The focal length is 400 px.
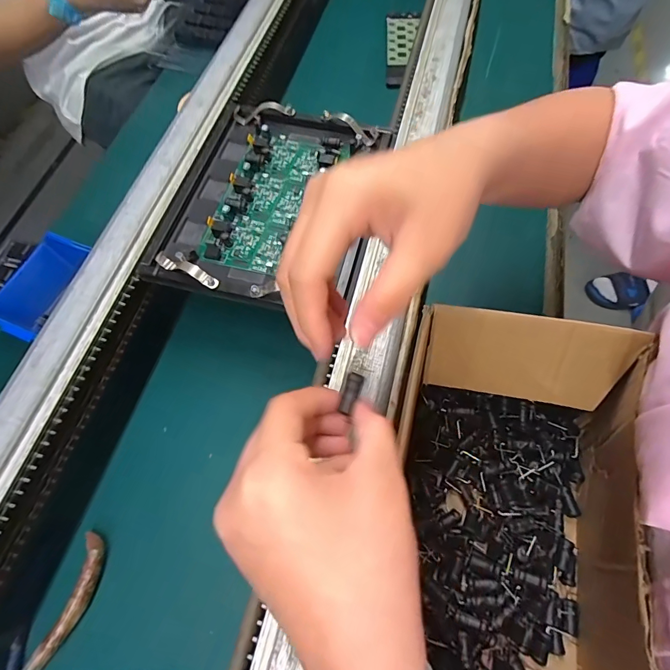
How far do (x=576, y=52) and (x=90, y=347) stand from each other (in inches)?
45.34

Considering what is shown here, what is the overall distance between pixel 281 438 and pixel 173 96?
706 mm

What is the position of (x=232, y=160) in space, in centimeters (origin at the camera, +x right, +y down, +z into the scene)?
(-11.8, -20.1, 45.5)

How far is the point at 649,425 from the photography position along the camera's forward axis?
0.640 feet

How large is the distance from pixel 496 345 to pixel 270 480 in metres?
0.194

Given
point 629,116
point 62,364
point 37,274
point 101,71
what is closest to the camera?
point 629,116

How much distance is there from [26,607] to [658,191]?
22.97 inches

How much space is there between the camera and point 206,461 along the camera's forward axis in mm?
413

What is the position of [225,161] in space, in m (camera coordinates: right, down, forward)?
(-0.125, -0.198, 0.453)

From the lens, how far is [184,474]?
408mm

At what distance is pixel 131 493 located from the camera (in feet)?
1.306

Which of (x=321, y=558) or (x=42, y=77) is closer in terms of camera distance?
(x=321, y=558)

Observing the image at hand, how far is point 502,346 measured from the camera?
27.4 centimetres

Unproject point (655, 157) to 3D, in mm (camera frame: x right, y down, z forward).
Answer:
(188, -104, 232)

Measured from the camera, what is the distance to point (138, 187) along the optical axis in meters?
0.414

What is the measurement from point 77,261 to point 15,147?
1300 millimetres

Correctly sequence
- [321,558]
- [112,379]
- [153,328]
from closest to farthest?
[321,558] → [112,379] → [153,328]

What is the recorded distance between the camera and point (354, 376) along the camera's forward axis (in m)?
0.210

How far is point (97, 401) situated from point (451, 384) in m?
0.322

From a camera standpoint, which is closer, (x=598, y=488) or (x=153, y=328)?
(x=598, y=488)

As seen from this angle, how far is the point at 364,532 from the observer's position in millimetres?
146

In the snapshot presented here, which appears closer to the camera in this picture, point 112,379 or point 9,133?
point 112,379

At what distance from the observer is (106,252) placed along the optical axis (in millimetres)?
384
